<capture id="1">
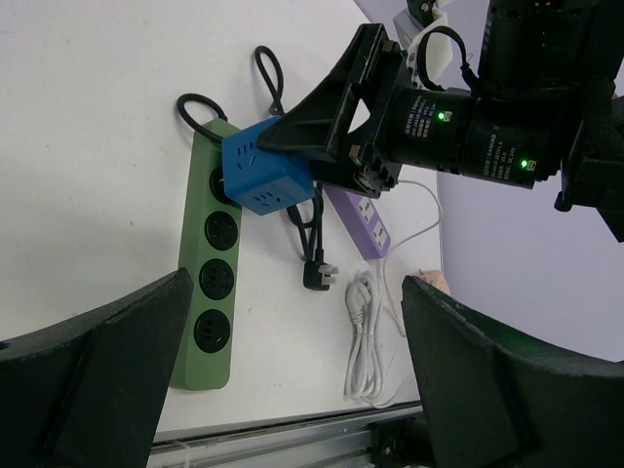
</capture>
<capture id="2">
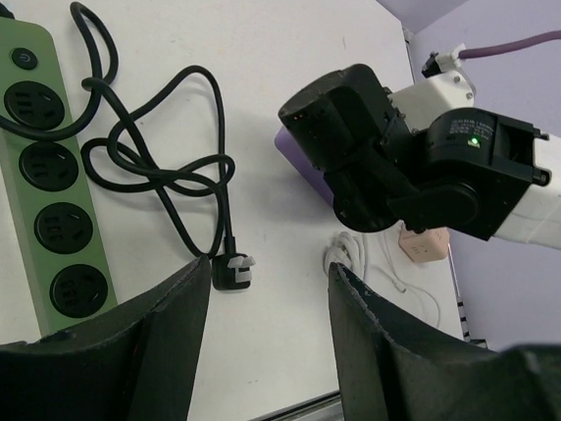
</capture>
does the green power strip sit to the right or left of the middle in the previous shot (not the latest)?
Left.
